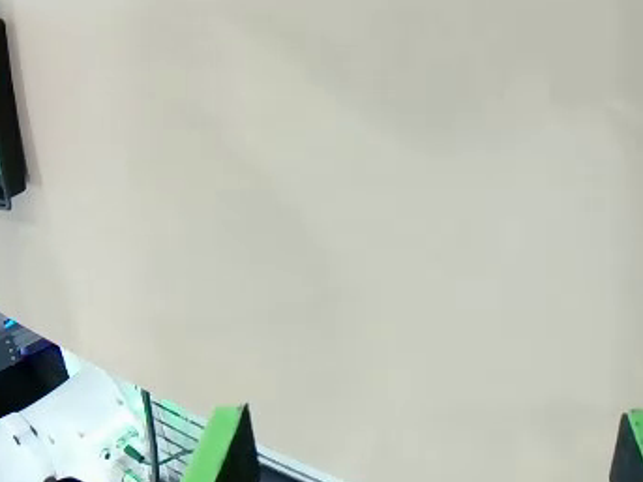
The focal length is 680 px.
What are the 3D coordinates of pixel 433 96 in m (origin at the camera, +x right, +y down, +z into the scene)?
(0.051, -0.066, 0.299)

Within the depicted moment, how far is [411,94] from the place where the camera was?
30.7 centimetres

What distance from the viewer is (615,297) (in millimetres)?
270

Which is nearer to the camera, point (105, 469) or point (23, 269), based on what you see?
point (23, 269)

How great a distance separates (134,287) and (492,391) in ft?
1.05

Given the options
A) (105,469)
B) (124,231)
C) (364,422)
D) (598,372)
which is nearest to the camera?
(598,372)

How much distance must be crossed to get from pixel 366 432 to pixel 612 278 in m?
0.20

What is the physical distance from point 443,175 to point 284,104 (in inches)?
4.08

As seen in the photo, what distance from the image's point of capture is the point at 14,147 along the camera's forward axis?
602 millimetres

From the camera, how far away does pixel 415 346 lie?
1.174 feet

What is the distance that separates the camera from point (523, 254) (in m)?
0.29

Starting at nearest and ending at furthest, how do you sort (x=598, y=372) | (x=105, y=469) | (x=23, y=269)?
(x=598, y=372) → (x=23, y=269) → (x=105, y=469)

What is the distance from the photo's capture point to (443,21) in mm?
283

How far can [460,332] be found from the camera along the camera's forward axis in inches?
13.16

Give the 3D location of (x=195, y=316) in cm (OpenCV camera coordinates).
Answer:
(-9.4, 5.5, 49.0)

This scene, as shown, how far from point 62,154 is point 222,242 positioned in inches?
8.35

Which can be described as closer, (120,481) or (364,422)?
(364,422)

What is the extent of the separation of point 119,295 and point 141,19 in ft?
0.80

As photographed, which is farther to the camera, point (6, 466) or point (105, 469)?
point (105, 469)

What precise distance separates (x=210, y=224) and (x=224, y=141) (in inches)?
2.46

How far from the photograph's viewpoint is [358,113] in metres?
0.33

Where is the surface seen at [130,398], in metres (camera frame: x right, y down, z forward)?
(-0.278, 0.222, 0.921)

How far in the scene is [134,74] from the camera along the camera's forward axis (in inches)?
17.56
